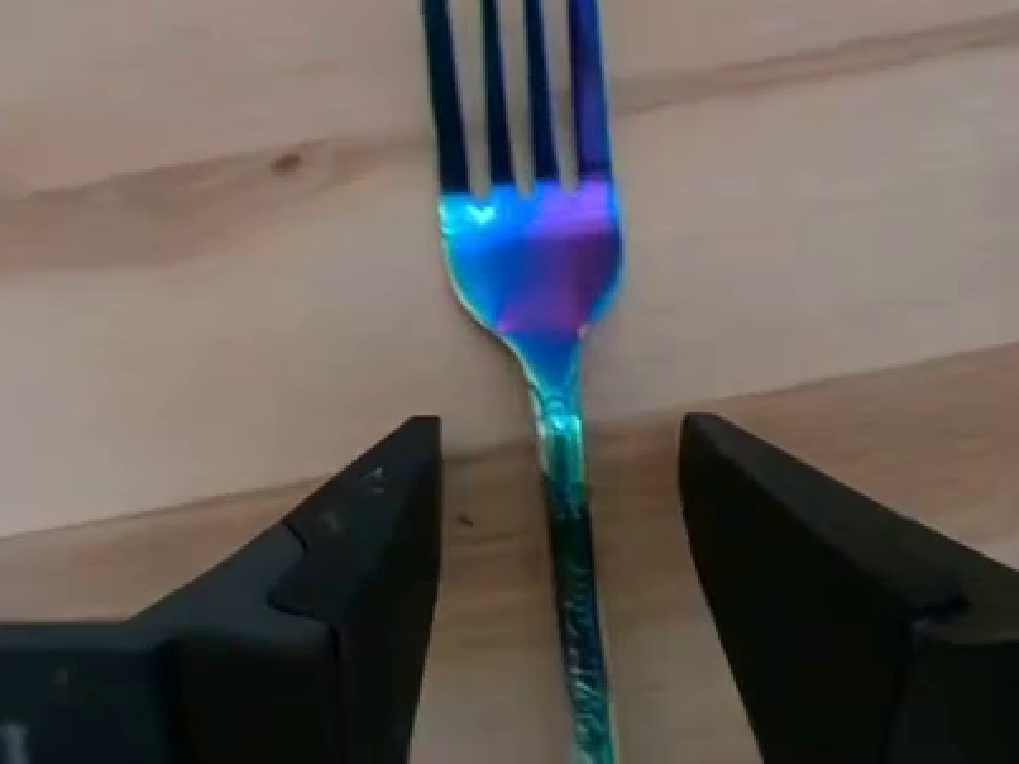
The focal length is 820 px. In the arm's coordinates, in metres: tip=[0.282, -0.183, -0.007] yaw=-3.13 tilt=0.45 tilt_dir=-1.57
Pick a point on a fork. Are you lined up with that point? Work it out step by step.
Fork: at (532, 231)
Spot straight below the gripper: (552, 457)
Error right in the image ≈ -0.003 m
Error up in the image ≈ 0.032 m
Image right, in the arm's axes = (cos(yaw), sin(yaw)) = (cos(-3.13), sin(-3.13)) = (-1.000, -0.012)
Image up, in the arm's axes = (-sin(yaw), cos(yaw)) = (0.012, -1.000)
Move = error right × image right + error up × image up = -0.003 × (-1.000, -0.012) + 0.032 × (0.012, -1.000) = (0.003, -0.032) m
Target = tip + move = (0.282, -0.183) + (0.003, -0.032) = (0.285, -0.215) m
Distance to move = √(0.003² + (-0.032)²) = 0.032 m
Lined up (within 0.02 m)? 0.032 ≥ 0.02, so no
